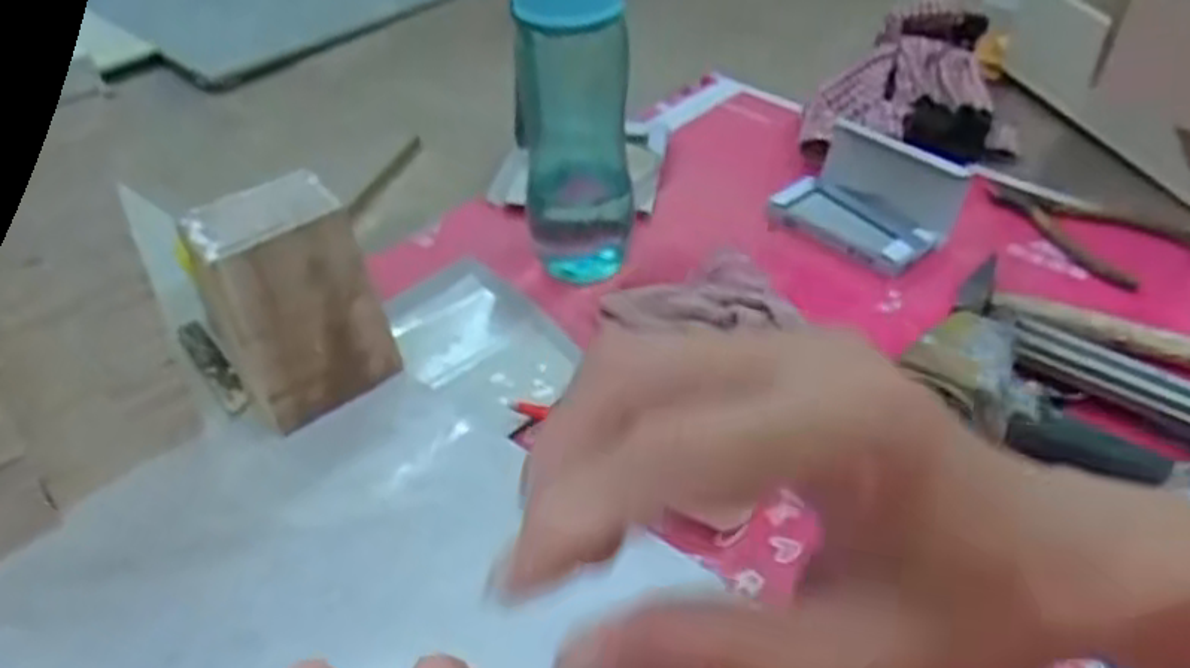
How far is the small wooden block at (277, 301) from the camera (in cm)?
60.3
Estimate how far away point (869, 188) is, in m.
0.750
